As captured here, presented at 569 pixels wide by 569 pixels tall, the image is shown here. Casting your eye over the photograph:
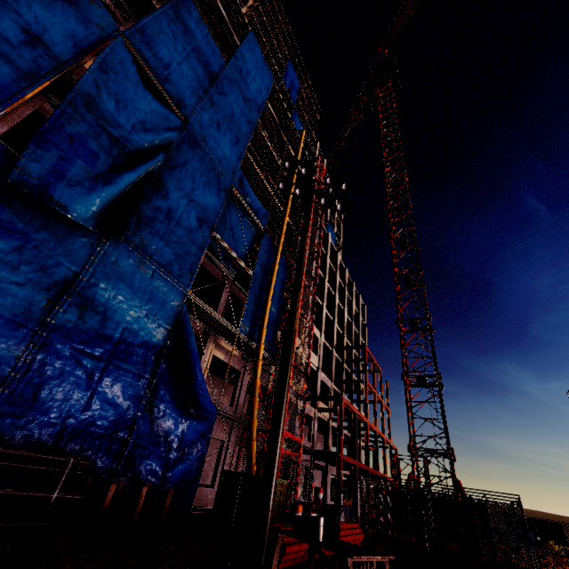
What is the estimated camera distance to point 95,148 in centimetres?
989

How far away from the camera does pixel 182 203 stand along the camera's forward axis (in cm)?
1351

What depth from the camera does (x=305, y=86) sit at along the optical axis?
167ft

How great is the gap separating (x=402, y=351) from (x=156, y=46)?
83.1 ft

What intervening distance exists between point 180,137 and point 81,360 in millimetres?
11056

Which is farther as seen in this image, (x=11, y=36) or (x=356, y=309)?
(x=356, y=309)

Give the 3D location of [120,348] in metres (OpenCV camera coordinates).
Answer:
(-5.64, 2.19, 9.79)

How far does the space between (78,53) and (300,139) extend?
22.2 meters

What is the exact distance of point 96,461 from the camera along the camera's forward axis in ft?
28.2

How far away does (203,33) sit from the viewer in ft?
56.9

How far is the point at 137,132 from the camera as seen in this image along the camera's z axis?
37.6 ft

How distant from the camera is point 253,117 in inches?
846

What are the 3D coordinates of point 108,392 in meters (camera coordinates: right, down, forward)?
(-5.69, 3.50, 9.23)

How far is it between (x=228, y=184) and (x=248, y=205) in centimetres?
212

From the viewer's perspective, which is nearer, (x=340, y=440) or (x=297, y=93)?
(x=340, y=440)

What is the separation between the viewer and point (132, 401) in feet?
32.3

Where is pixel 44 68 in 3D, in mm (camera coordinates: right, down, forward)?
(-7661, -6896, 9062)

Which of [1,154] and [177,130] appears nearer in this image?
[1,154]

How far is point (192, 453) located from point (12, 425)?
6395 millimetres

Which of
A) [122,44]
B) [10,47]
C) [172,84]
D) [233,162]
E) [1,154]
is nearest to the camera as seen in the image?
[1,154]

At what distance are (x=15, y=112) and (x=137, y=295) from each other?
284 inches

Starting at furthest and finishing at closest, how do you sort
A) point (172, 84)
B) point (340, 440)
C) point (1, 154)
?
point (340, 440) → point (172, 84) → point (1, 154)

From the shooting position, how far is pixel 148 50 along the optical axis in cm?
1313
